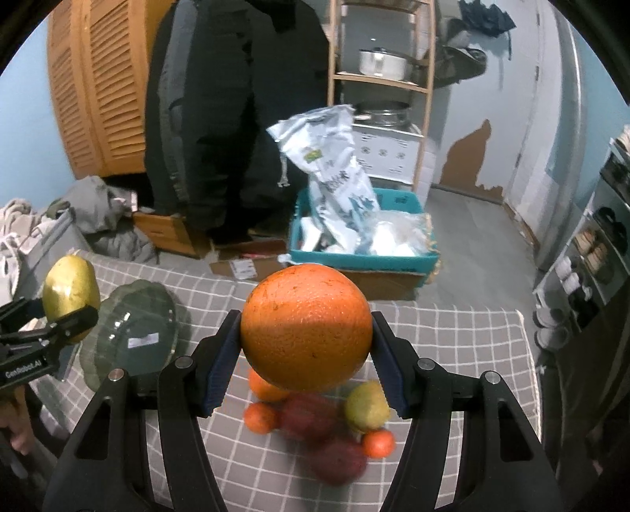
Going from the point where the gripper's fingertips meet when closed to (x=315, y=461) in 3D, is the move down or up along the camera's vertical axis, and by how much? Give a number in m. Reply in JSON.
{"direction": "down", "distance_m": 0.198}

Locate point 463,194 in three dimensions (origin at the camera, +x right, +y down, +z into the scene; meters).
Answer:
(1.128, -0.427, 1.426)

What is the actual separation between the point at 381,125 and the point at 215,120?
0.516 metres

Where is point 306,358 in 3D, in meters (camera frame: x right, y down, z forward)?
(0.001, 0.039, 0.086)

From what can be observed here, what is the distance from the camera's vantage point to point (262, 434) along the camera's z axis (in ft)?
0.857

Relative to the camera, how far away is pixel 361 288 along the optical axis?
58.9cm

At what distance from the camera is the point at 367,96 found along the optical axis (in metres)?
0.778

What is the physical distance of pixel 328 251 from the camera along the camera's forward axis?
0.589 m

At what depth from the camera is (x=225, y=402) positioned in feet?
0.930

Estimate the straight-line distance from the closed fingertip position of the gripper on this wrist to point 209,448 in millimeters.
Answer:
276

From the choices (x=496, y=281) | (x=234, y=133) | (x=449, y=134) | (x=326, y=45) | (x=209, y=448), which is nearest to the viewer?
(x=209, y=448)

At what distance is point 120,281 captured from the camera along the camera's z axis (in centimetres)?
43.7

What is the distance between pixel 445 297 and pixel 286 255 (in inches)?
27.23

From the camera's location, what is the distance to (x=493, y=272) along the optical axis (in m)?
0.927

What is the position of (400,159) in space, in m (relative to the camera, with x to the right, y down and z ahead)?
(0.286, -0.285, 0.646)

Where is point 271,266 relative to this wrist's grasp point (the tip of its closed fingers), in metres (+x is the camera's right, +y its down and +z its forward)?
(-0.111, 0.000, 0.660)

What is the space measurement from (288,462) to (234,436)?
0.265ft

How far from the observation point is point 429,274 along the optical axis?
541 millimetres

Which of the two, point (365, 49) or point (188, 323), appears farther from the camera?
point (365, 49)

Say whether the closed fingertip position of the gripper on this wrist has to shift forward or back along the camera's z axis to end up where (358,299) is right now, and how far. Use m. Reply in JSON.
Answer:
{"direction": "back", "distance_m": 0.028}

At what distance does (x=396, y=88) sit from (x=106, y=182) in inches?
50.96

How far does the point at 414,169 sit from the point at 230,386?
724mm

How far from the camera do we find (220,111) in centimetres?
45.4

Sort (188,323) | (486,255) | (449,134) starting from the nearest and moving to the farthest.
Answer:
(188,323) → (486,255) → (449,134)

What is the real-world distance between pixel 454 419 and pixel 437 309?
19.6 centimetres

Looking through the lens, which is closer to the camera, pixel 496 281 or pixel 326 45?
pixel 326 45

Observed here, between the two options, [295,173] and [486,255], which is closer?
[295,173]
